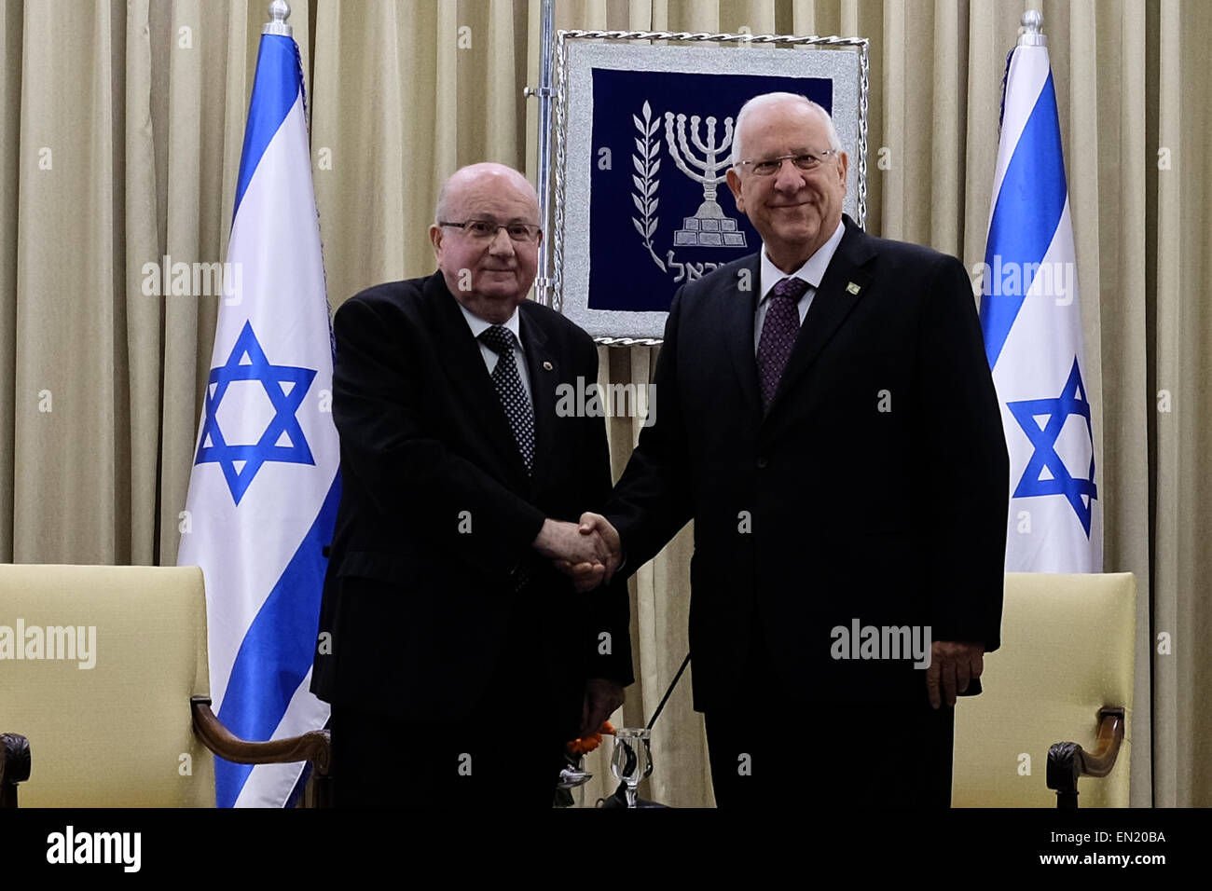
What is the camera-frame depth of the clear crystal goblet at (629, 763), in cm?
311.7
